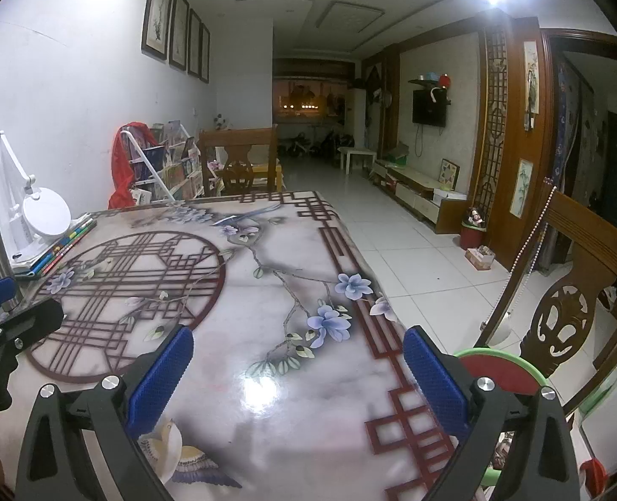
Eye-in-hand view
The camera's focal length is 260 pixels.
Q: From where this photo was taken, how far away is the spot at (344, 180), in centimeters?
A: 400 cm or so.
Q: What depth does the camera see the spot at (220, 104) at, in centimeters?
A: Maybe 307 cm.
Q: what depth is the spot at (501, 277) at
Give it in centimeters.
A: 171 cm, roughly.
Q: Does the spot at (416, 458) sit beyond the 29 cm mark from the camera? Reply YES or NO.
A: NO
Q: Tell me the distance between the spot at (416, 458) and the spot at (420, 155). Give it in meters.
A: approx 3.58 m
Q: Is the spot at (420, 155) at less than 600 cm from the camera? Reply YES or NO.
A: YES
